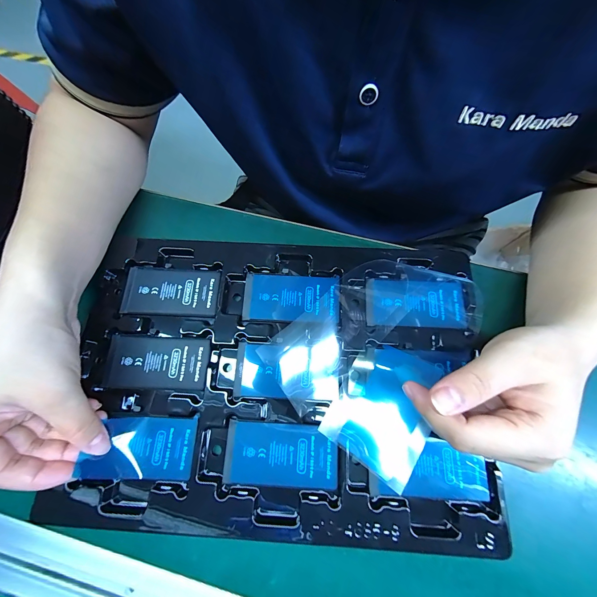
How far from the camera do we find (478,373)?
0.489ft

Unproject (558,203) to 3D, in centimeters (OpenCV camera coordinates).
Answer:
(24.7, -9.1, 26.6)

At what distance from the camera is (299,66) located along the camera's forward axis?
17.7cm

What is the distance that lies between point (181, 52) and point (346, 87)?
0.114 metres

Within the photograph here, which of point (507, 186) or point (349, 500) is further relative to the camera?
point (507, 186)

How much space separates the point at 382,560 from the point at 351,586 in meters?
0.027

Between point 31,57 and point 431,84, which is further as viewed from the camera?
point 31,57

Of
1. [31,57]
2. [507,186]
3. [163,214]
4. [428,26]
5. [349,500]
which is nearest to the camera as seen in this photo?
[428,26]

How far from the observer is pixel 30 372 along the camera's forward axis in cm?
17.0

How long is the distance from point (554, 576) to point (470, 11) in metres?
0.359

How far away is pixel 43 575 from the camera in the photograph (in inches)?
8.05

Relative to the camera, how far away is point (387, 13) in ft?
0.472

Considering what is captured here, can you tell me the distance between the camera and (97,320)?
24.6cm

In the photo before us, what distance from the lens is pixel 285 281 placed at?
256mm

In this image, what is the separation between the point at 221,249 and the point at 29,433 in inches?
7.38

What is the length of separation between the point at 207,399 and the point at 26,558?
17.2 centimetres

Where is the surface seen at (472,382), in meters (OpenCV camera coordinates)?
(0.092, 0.045, 0.148)

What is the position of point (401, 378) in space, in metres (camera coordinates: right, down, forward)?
(0.083, 0.064, 0.223)

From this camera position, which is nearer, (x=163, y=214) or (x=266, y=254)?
(x=266, y=254)

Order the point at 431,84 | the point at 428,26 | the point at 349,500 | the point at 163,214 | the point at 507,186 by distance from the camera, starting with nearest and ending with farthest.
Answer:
1. the point at 428,26
2. the point at 431,84
3. the point at 349,500
4. the point at 507,186
5. the point at 163,214

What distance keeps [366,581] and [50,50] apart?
0.463 metres

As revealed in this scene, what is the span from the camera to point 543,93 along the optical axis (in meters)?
0.162

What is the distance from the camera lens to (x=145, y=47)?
196mm
